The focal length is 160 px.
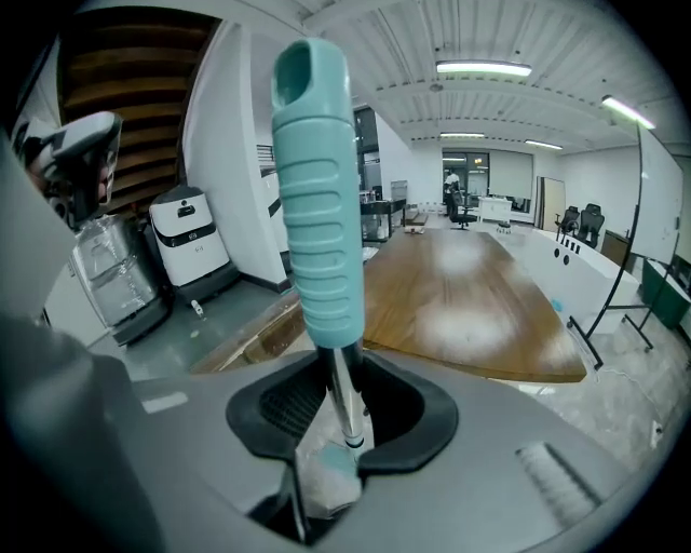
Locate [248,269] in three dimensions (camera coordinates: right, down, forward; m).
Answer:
(-0.929, 0.014, 1.440)

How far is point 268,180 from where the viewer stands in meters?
1.30

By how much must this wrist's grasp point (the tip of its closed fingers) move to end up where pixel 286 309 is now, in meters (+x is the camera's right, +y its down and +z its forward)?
(-0.413, 0.245, 1.009)

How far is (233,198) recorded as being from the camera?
3.593ft

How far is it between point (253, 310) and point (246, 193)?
86.6cm

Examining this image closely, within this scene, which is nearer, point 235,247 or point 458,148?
point 235,247

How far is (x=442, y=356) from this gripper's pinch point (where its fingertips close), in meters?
0.24

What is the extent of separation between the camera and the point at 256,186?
97.1 cm

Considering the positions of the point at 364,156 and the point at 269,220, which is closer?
the point at 269,220

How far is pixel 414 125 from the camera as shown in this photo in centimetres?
342.2

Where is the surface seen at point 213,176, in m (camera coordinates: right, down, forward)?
(-1.207, -0.839, 1.131)

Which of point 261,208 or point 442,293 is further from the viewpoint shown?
point 261,208

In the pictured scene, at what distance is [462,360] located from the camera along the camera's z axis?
21.7 centimetres

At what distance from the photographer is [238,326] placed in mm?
977

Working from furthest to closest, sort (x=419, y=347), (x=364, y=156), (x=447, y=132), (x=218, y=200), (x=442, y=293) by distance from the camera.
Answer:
(x=364, y=156), (x=447, y=132), (x=218, y=200), (x=442, y=293), (x=419, y=347)

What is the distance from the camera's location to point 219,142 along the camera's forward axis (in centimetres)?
91.3

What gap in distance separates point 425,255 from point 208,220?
1.77 meters

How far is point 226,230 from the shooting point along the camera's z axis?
4.464ft

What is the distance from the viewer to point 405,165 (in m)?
5.30

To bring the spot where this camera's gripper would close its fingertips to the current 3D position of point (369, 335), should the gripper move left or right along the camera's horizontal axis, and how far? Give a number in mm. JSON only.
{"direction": "right", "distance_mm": 55}

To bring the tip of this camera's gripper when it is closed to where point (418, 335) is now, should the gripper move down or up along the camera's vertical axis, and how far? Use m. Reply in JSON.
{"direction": "down", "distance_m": 0.076}

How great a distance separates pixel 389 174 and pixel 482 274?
6.58 m

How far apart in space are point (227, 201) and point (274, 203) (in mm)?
424

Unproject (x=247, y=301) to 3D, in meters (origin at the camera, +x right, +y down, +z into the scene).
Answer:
(-0.815, 0.284, 1.233)

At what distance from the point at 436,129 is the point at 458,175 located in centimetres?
197.8

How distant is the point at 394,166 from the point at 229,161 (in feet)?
20.17

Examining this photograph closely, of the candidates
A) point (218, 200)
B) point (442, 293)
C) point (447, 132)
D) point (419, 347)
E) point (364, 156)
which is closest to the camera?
point (419, 347)
